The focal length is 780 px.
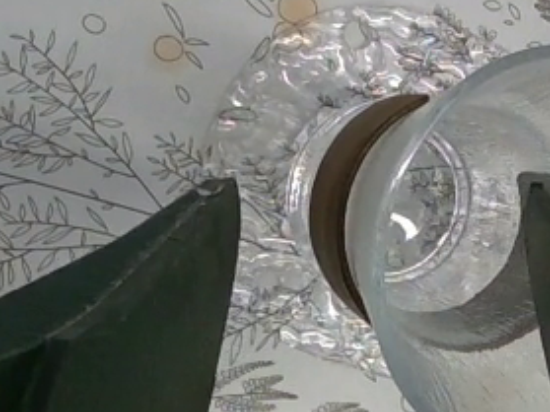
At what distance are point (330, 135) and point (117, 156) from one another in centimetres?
6.6

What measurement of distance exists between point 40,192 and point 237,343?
7.5 cm

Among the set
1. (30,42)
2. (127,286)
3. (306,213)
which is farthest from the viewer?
(306,213)

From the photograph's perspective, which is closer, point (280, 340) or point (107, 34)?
point (107, 34)

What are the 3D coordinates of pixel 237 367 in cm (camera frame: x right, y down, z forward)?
(-1.1, 5.0, 25.3)

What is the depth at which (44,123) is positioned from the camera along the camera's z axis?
234 millimetres

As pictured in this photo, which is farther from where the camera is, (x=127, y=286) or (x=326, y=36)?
(x=326, y=36)

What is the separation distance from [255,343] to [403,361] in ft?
0.323

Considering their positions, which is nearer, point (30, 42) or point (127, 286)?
point (127, 286)

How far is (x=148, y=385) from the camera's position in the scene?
0.106 metres

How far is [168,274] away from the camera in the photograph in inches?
4.42

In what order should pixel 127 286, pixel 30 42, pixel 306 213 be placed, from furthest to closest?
pixel 306 213 → pixel 30 42 → pixel 127 286

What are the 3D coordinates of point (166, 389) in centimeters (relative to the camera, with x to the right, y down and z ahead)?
(-1.5, 2.5, 11.5)

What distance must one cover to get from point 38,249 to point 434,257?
124 millimetres

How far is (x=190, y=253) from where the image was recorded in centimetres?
12.3

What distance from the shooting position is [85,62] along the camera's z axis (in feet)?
0.769

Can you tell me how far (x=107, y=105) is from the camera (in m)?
0.237

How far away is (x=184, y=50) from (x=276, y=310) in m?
0.087

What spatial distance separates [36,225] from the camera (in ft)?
0.779

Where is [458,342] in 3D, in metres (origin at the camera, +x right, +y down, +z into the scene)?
(0.045, 0.033, 0.191)

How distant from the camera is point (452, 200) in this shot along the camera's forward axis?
0.261m

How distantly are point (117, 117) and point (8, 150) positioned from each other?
0.031 m

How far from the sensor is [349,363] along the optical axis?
10.26 inches
